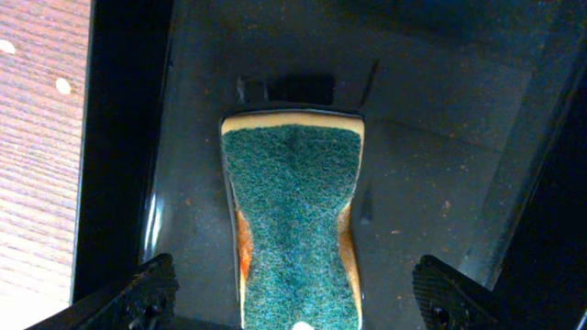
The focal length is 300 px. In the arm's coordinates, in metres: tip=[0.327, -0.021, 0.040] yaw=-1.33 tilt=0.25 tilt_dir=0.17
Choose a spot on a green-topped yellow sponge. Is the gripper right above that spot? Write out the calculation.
Green-topped yellow sponge: at (293, 220)
Spot straight below the gripper: (292, 245)
Offset right in the image ≈ 0.000 m
Offset up in the image ≈ 0.010 m
Image right, in the arm's axes = (cos(yaw), sin(yaw)) = (cos(-1.33), sin(-1.33)) = (0.238, -0.971)
Image up, in the arm's axes = (-sin(yaw), cos(yaw)) = (0.971, 0.238)
Move = offset right × image right + offset up × image up = 0.000 × (0.238, -0.971) + 0.010 × (0.971, 0.238) = (0.010, 0.002) m
Goal = tip + move = (0.327, -0.021) + (0.010, 0.002) = (0.337, -0.019) m
Distance to move = √(0.010² + 0.002²) = 0.010 m
Lined up (within 0.02 m)? 0.010 < 0.02, so yes
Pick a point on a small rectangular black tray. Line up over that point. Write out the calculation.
Small rectangular black tray: at (440, 165)
Spot straight below the gripper: (292, 245)
Offset right in the image ≈ 0.070 m
Offset up in the image ≈ 0.025 m
Image right, in the arm's axes = (cos(yaw), sin(yaw)) = (cos(-1.33), sin(-1.33)) = (0.238, -0.971)
Image up, in the arm's axes = (-sin(yaw), cos(yaw)) = (0.971, 0.238)
Move = offset right × image right + offset up × image up = 0.070 × (0.238, -0.971) + 0.025 × (0.971, 0.238) = (0.041, -0.062) m
Goal = tip + move = (0.327, -0.021) + (0.041, -0.062) = (0.368, -0.083) m
Distance to move = √(0.041² + (-0.062)²) = 0.074 m
Lined up to begin with (within 0.02 m)? 0.074 ≥ 0.02, so no
